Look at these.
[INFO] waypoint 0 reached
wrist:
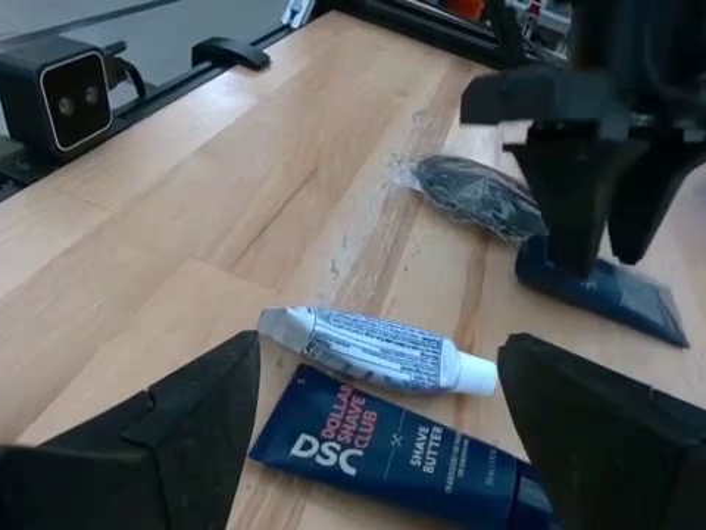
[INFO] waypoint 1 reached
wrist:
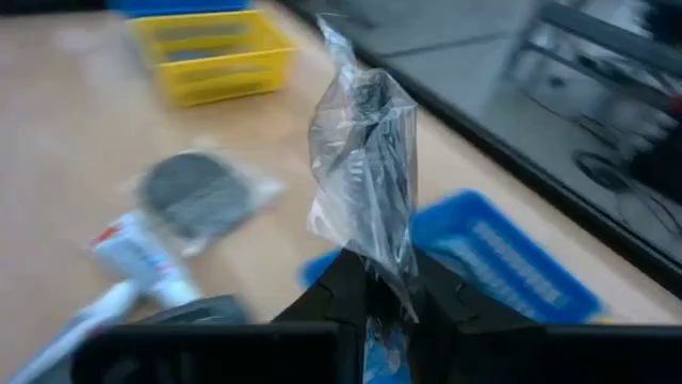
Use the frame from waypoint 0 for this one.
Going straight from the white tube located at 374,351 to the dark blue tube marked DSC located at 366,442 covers 3 cm.
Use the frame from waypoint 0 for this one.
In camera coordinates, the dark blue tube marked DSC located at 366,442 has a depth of 16 cm.
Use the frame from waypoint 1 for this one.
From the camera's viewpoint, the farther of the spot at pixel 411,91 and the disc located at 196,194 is the spot at pixel 411,91.
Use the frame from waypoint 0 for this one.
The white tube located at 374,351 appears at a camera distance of 18 cm.
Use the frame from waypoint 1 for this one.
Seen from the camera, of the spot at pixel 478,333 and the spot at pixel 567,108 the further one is the spot at pixel 567,108.
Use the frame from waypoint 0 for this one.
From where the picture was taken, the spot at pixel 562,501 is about 9 cm away.
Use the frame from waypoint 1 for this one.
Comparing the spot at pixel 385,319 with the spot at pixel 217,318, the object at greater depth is the spot at pixel 217,318.
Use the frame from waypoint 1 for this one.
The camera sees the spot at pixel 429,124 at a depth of 42 cm.
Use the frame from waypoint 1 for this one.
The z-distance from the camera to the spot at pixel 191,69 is 34 cm.
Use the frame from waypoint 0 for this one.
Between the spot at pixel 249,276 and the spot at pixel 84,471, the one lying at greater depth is the spot at pixel 249,276.
